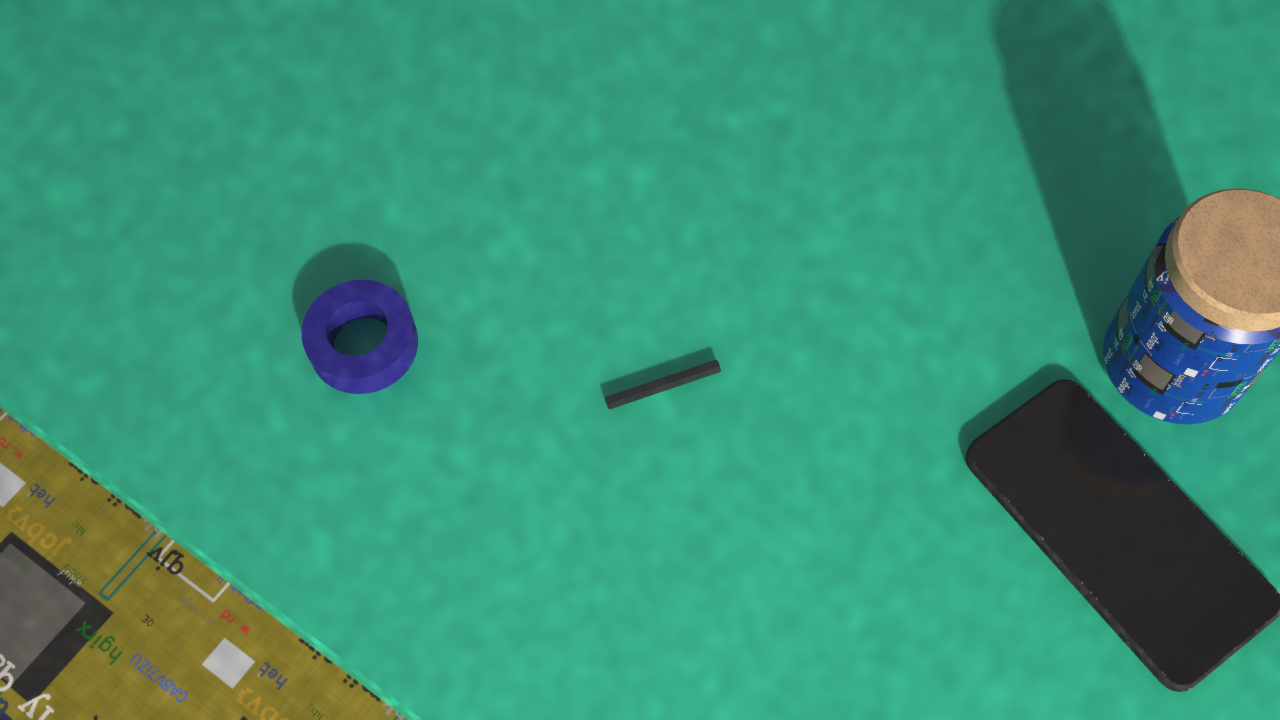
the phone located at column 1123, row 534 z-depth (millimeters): 713
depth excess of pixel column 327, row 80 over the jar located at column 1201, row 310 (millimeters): 197
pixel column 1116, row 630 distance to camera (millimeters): 696
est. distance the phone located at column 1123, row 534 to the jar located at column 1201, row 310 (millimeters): 122
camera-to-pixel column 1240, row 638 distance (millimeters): 689
